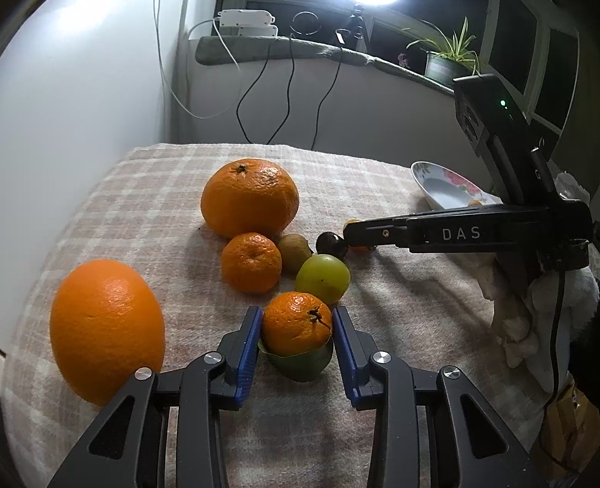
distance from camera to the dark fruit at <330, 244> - 169mm
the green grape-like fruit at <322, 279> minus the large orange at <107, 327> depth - 72mm
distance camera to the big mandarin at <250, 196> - 147mm
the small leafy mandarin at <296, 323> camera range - 97mm
